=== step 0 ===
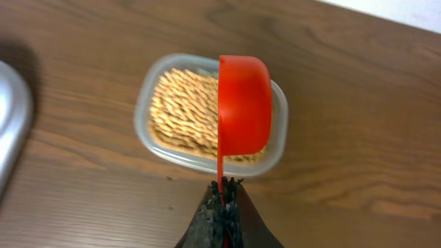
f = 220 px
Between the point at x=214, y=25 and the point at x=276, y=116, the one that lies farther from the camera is the point at x=214, y=25.
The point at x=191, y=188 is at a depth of 0.287 m.
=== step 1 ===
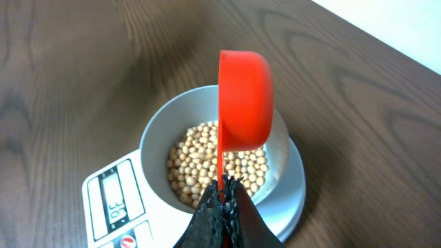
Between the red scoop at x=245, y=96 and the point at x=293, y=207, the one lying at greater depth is the point at x=293, y=207.
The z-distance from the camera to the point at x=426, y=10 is 0.283 m.
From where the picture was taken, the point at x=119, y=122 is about 0.312 m away.
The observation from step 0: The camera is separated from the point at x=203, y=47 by 0.341 m.
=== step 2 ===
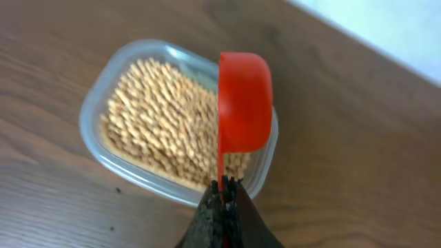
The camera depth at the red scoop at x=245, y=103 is 0.112 m.
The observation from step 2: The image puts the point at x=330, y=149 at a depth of 0.322 m.
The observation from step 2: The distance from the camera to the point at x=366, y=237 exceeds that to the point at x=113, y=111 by 0.121 m.
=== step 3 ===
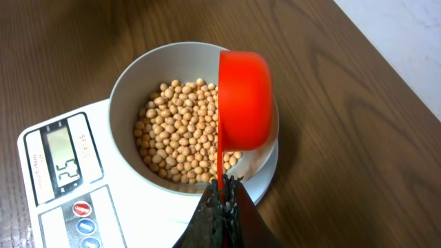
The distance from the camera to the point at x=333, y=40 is 0.337 m.
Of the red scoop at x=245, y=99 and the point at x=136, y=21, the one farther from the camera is the point at x=136, y=21.
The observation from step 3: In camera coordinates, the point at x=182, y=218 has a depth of 0.183 m.
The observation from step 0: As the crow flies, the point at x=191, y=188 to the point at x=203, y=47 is 0.206 m.
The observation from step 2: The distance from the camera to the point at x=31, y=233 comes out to 0.200 m.
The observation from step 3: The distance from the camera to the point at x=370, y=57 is 0.335 m.
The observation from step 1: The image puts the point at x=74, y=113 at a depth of 0.333 m.
